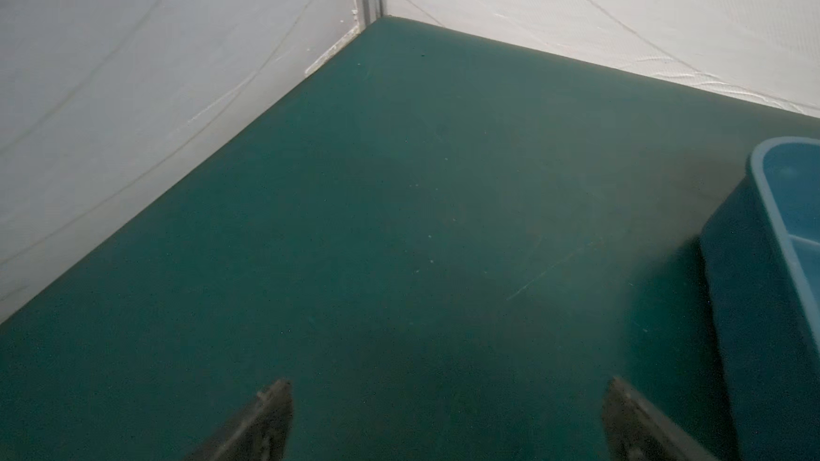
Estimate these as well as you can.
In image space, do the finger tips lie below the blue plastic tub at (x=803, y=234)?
Yes.

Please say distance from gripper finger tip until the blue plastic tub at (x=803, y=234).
Roughly 27.5 centimetres.

